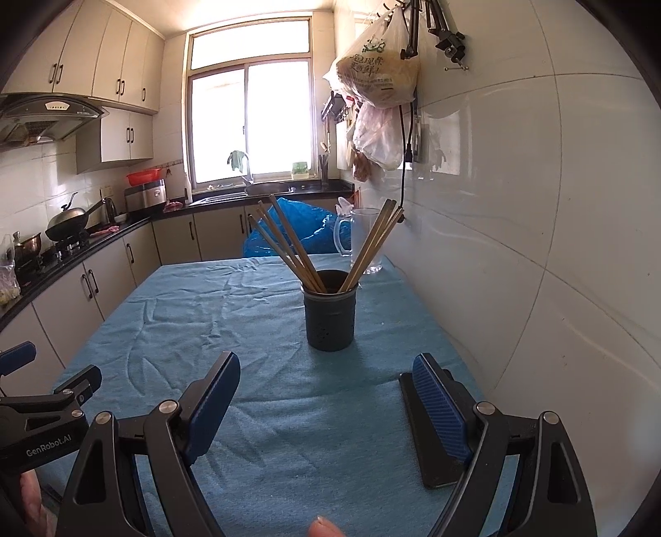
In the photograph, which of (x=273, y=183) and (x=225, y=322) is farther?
(x=273, y=183)

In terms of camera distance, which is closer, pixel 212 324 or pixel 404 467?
pixel 404 467

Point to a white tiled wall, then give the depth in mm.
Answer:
(537, 207), 268 mm

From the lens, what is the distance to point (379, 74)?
48.7 cm

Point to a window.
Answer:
(252,124)

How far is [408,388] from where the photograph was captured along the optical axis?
29.0cm

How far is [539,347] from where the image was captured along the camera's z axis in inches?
11.11

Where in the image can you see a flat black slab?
(417, 417)

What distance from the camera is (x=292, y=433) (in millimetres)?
245

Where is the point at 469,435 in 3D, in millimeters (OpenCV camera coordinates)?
(45, 47, 61)

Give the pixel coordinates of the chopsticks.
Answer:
(289,248)

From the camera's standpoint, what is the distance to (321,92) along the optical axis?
1.673 metres

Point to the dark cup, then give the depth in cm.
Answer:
[329, 316], 34.4 cm

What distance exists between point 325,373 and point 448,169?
1.693 feet

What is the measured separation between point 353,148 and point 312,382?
3.284 feet

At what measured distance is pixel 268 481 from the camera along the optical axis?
19.0 centimetres

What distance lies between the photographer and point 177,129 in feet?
5.309

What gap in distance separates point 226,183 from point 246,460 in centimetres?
225.6

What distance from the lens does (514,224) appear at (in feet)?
1.077

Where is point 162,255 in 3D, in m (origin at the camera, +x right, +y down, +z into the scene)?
(-1.211, -0.231, 1.587)

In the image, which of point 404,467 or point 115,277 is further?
point 115,277

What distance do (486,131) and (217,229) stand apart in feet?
5.249
